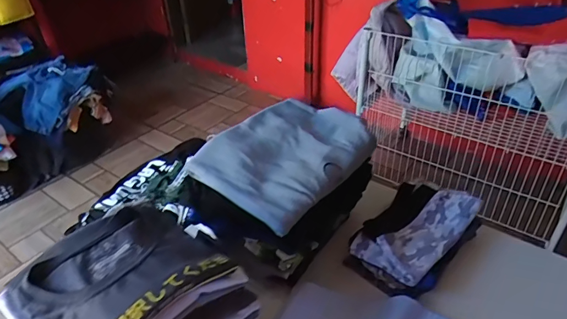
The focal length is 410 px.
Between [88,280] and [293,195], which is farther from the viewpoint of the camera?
[293,195]

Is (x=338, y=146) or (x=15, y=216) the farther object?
(x=15, y=216)

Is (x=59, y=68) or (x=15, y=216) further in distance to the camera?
(x=59, y=68)

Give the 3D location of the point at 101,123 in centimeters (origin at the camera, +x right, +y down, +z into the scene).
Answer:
(-102.3, -20.2, 229.3)

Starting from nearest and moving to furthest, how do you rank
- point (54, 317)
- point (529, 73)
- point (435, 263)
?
point (54, 317) → point (435, 263) → point (529, 73)

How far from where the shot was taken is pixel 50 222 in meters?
1.960

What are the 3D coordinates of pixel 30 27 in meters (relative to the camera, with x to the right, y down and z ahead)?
(-1.464, -0.766, 2.366)

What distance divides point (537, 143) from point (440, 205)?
93.6cm

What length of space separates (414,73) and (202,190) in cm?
112.0

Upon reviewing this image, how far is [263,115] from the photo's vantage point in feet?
2.598

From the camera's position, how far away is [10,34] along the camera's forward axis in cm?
232.9

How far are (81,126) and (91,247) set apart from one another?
1900 mm

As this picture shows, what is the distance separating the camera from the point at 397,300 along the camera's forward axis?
658 millimetres

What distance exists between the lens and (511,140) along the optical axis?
151.8 centimetres

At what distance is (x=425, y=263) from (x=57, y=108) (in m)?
1.901

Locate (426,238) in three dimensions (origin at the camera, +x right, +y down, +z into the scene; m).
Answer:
(0.249, 0.137, 0.711)

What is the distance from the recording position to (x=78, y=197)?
2096 millimetres

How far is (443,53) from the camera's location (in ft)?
4.809

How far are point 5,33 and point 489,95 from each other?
2.505m

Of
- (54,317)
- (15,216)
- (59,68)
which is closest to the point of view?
(54,317)

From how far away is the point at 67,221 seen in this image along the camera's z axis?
1.971m

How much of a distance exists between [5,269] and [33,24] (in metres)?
1.419

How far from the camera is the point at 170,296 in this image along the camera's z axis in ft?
1.428
